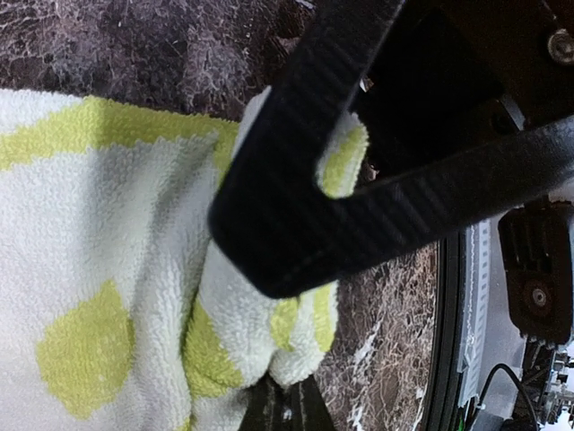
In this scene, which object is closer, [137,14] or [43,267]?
[43,267]

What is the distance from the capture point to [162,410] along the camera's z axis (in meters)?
0.079

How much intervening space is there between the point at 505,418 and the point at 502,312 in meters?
0.390

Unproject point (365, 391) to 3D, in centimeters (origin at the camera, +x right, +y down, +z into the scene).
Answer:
(4.8, 9.8, 14.9)

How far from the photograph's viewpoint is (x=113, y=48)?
8.3cm

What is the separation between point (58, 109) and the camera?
66mm

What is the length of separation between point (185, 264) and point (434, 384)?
0.742ft

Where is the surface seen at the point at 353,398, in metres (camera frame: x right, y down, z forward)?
(0.040, 0.097, 0.143)

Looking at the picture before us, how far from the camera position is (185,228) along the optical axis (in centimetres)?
8.7

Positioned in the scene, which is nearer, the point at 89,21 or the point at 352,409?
the point at 89,21

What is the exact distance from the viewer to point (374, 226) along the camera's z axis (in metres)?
0.042

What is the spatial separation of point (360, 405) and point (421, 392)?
0.080 meters

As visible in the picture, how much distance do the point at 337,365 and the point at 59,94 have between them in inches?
6.23

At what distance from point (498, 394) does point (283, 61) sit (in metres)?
0.547

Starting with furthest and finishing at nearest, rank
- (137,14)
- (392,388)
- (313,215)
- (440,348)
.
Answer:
(440,348) → (392,388) → (137,14) → (313,215)

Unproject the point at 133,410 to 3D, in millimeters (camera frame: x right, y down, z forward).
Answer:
(-46, 61, 76)

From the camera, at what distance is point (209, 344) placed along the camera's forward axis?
0.076 metres

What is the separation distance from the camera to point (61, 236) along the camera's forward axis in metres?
0.067

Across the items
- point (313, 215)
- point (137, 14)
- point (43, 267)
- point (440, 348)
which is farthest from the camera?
point (440, 348)

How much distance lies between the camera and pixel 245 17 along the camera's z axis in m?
0.113

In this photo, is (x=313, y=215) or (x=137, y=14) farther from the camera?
(x=137, y=14)

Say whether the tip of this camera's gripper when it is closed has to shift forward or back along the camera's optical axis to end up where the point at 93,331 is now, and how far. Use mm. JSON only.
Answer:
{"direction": "back", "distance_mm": 22}

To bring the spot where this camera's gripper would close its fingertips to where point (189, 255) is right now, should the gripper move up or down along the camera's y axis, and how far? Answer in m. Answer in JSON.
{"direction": "up", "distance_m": 0.043}

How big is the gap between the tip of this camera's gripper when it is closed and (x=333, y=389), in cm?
5.7

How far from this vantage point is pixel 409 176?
0.041 m

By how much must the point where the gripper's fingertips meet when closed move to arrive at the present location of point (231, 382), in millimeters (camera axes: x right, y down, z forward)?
(-16, -8, -16)

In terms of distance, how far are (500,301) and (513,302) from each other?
0.899ft
